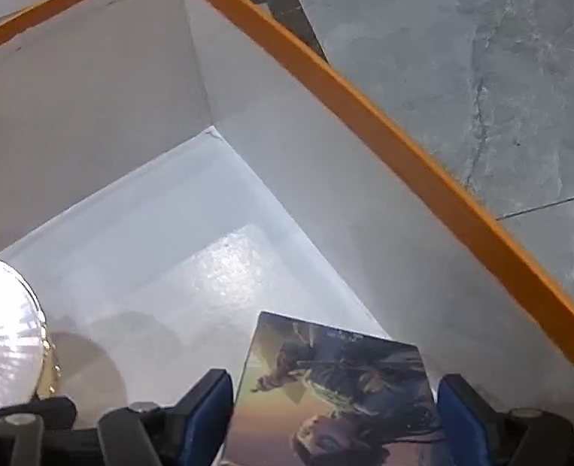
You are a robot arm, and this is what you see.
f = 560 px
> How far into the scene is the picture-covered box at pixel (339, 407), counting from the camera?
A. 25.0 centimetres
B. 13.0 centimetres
B
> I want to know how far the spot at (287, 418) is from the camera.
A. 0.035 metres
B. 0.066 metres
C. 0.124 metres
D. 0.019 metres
C
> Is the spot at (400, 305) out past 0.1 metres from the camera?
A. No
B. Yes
B
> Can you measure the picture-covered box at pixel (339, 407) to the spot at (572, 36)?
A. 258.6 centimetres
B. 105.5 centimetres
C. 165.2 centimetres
B
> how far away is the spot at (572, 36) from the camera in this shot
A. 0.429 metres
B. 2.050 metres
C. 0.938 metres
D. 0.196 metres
C
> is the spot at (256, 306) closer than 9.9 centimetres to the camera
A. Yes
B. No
B
